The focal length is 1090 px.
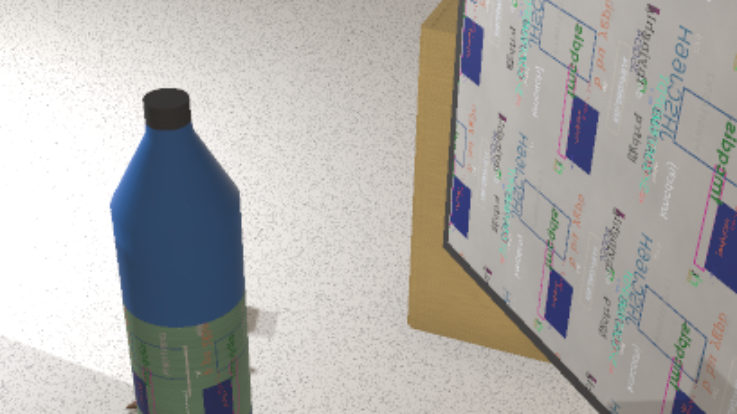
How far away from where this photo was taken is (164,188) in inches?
28.31

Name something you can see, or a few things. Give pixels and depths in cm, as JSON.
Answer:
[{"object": "bottle", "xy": [184, 297], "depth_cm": 75.1}]

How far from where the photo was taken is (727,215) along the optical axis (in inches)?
22.94

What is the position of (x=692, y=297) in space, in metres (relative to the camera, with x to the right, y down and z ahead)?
(0.187, 0.052, 0.626)

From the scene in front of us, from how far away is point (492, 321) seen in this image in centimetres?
97.0

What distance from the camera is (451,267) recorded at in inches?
37.61

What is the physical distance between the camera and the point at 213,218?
73.2cm

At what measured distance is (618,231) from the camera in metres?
0.677

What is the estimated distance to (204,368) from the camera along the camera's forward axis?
79.0 cm

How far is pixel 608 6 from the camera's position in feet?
2.078
